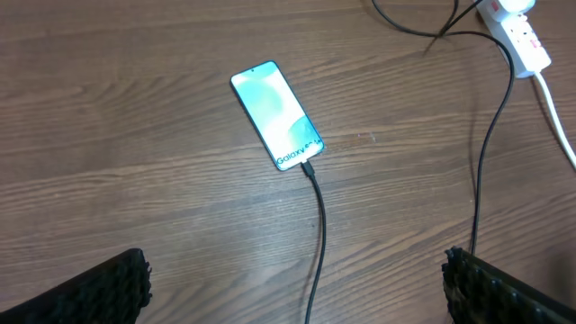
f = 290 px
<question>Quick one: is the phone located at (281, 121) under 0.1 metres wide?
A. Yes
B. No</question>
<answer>A</answer>
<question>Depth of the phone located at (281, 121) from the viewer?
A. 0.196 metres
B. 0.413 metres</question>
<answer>B</answer>
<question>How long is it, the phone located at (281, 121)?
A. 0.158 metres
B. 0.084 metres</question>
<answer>A</answer>
